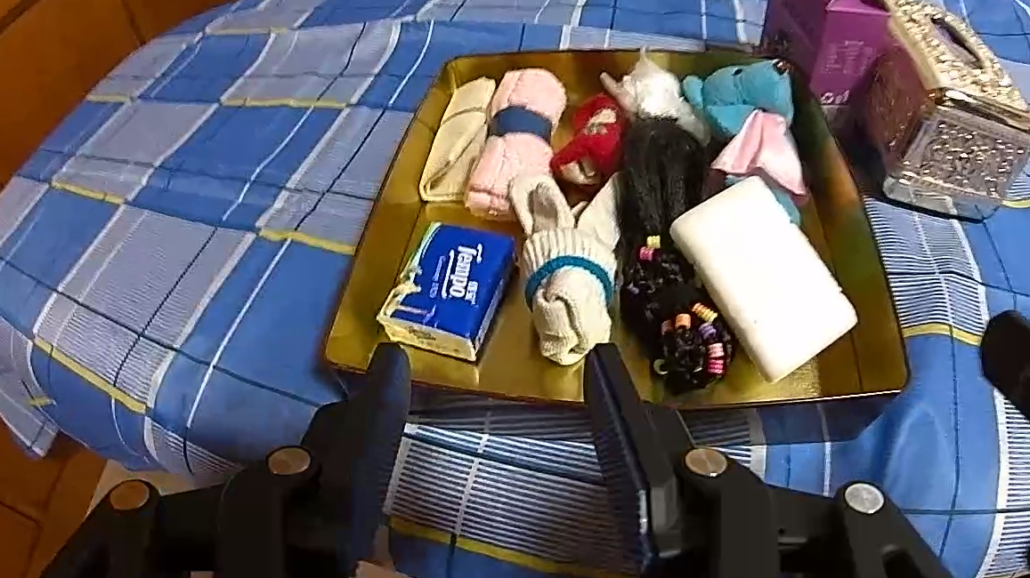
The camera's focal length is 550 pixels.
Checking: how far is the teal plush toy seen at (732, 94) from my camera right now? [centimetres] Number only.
33.4
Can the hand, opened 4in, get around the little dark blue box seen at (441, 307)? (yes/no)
yes
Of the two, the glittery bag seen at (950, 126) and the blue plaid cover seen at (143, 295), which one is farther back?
blue plaid cover
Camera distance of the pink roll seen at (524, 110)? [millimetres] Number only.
367
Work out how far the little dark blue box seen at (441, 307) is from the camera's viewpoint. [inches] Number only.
10.9
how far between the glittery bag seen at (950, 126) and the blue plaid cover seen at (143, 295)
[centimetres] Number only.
57.5
